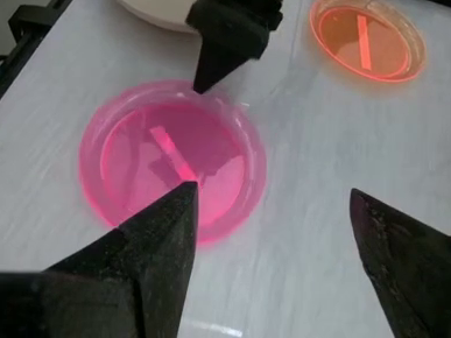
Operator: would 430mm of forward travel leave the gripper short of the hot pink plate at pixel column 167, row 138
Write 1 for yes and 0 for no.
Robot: 0
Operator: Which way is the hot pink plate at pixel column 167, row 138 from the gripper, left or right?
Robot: It's left for the hot pink plate at pixel column 167, row 138.
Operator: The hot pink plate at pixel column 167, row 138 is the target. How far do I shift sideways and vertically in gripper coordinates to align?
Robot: In the gripper frame, pointing the fingers straight at the hot pink plate at pixel column 167, row 138 calls for a shift of 68mm left and 68mm down.
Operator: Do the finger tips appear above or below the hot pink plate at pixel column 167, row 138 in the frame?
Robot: In the frame, the finger tips are below the hot pink plate at pixel column 167, row 138.
